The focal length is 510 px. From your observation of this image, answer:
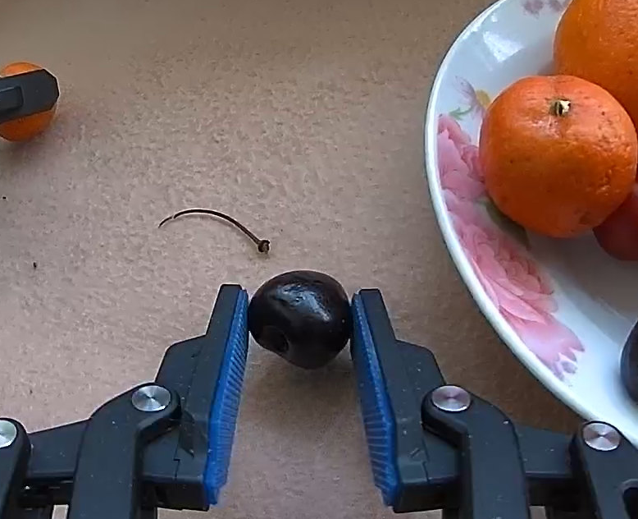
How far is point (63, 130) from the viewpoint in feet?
0.69

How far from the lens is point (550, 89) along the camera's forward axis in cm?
10.5

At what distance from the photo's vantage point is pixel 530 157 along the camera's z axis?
103 millimetres

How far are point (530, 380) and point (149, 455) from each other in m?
0.09

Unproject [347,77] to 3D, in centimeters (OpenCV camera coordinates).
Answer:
(1.1, -7.0, 18.7)

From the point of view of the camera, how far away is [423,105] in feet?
0.57

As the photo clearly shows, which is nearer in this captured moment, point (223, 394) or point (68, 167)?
point (223, 394)

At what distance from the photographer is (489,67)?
0.477ft

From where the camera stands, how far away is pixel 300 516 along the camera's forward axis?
0.12 metres

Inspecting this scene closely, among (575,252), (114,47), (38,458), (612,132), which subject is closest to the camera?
(38,458)

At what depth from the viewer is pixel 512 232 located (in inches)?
4.82

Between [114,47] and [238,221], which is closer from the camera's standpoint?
[238,221]

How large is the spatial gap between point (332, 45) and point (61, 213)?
0.13 meters

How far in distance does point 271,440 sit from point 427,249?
70 mm

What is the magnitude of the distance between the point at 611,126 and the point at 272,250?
10.4cm

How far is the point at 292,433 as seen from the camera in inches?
5.02

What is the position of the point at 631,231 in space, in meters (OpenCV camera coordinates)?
(0.083, -0.004, 0.115)

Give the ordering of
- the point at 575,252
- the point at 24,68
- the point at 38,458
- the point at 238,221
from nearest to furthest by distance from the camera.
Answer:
1. the point at 38,458
2. the point at 575,252
3. the point at 238,221
4. the point at 24,68

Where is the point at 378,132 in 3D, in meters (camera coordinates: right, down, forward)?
(0.021, -0.044, 0.171)

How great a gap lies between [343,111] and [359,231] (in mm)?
52

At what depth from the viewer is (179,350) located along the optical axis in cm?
10.0

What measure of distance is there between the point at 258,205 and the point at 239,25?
10.7 cm

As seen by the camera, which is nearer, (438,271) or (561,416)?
(561,416)
